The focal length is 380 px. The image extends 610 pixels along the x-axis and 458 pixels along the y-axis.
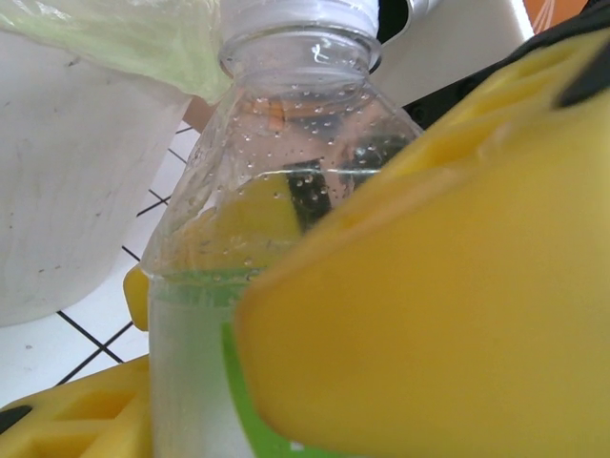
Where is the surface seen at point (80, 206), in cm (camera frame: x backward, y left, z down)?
(-24.9, 14.8, -1.6)

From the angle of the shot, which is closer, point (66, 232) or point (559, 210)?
point (559, 210)

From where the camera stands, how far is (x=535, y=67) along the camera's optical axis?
60 mm

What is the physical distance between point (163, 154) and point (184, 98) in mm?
66

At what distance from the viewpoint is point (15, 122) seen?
0.591 ft

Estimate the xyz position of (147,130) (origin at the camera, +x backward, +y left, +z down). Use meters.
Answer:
(-0.238, 0.099, -0.064)

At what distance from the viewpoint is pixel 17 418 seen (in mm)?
61

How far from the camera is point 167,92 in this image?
0.727 feet

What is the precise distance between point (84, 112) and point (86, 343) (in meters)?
0.232

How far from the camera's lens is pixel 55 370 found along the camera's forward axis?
30.9 centimetres

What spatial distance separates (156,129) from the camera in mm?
248

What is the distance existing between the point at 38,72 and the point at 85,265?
0.628ft

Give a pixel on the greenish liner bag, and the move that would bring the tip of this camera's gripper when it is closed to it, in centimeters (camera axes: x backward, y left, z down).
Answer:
(133, 38), offset (-8.2, 8.1, -12.5)

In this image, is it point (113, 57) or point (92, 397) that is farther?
point (113, 57)

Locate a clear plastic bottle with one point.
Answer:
(267, 191)

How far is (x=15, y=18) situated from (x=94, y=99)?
0.047m

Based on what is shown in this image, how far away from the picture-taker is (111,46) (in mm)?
173

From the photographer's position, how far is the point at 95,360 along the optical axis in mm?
331

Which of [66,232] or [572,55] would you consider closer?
[572,55]
